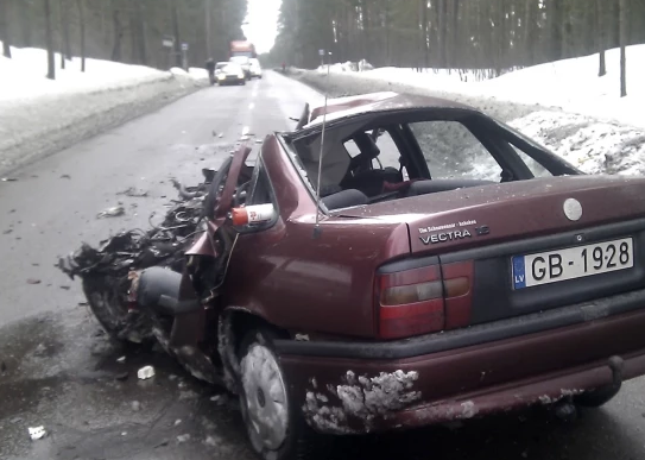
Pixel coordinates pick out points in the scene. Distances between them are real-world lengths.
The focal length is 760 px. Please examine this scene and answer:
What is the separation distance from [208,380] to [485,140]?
2.11 metres

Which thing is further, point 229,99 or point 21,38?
point 21,38

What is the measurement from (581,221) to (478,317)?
61 centimetres

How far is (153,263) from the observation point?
4996 mm

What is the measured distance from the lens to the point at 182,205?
607cm

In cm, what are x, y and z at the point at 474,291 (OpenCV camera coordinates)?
(56, 23, 279)

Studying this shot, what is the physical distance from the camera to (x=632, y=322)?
3.01 metres

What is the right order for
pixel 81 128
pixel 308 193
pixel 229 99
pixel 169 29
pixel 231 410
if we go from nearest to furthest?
pixel 308 193, pixel 231 410, pixel 81 128, pixel 229 99, pixel 169 29

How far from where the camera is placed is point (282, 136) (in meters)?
3.99

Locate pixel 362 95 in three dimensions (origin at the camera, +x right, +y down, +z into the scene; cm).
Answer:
(24, -79, 447)

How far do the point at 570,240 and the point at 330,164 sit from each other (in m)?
1.59

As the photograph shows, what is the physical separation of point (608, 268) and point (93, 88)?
99.3 ft

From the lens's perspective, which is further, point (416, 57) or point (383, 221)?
point (416, 57)

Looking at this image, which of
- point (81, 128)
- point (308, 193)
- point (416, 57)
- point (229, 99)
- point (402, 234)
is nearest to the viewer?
point (402, 234)

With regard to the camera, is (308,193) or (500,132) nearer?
(308,193)

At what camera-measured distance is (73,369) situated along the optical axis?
474 centimetres

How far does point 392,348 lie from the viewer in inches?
106

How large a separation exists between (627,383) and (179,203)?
3754 millimetres

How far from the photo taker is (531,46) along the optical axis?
2900cm

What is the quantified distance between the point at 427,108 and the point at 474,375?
184 cm

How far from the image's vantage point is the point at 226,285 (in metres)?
3.65

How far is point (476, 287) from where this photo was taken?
2799 millimetres

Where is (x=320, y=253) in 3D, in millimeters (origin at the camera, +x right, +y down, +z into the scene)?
(-9, 94, 3008)
